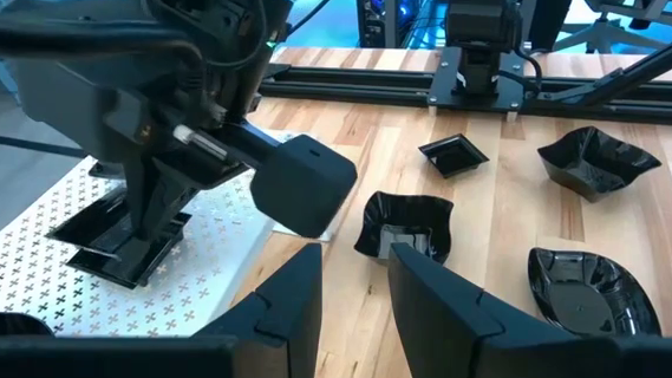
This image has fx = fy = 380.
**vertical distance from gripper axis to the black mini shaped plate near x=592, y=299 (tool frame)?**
down: 133 millimetres

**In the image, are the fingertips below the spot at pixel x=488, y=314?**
no

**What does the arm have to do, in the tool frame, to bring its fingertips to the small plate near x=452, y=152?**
right: 153 millimetres; down: 58 millimetres; forward: 376 millimetres

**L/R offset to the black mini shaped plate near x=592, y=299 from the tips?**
right: 213 millimetres

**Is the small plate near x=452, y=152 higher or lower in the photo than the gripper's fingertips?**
higher

